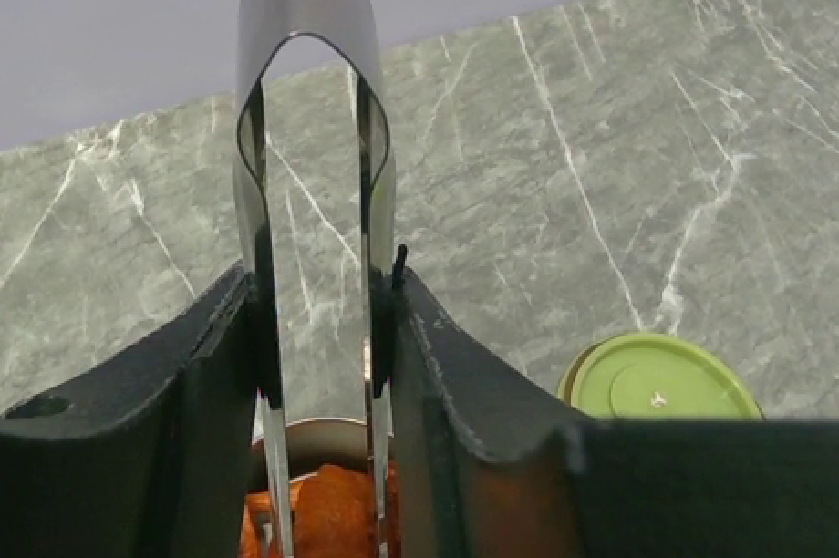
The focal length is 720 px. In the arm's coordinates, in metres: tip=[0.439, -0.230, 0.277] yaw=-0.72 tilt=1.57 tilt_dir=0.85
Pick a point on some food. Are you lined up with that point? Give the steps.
Food: at (332, 500)
Where the gripper would land if lowered vertically: (323, 533)
Gap right in the image ≈ 0.003 m
Gap up in the image ≈ 0.015 m
Image right, in the arm's axes = (cos(yaw), sin(yaw)) = (cos(-0.72), sin(-0.72)) = (0.752, -0.659)
Image up, in the arm's axes = (-sin(yaw), cos(yaw)) = (0.659, 0.752)
Move = gap right * image right + gap up * image up = 0.003 * (0.752, -0.659) + 0.015 * (0.659, 0.752) = (0.012, 0.009) m
New position = tip + move = (0.439, -0.230) + (0.012, 0.009) = (0.451, -0.221) m
Length of the move = sqrt(0.012^2 + 0.009^2) = 0.015 m
Lined up (within 0.02 m)? 0.015 < 0.02, so yes
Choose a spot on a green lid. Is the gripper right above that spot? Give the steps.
Green lid: at (641, 372)
Where the gripper would land if lowered vertically: (323, 533)
Gap right in the image ≈ 0.175 m
Gap up in the image ≈ 0.098 m
Image right, in the arm's axes = (cos(yaw), sin(yaw)) = (cos(-0.72), sin(-0.72)) = (0.752, -0.659)
Image up, in the arm's axes = (-sin(yaw), cos(yaw)) = (0.659, 0.752)
Move = gap right * image right + gap up * image up = 0.175 * (0.752, -0.659) + 0.098 * (0.659, 0.752) = (0.196, -0.042) m
New position = tip + move = (0.439, -0.230) + (0.196, -0.042) = (0.635, -0.272) m
Length of the move = sqrt(0.196^2 + (-0.042)^2) = 0.200 m
Lined up (within 0.02 m)? 0.200 >= 0.02, so no
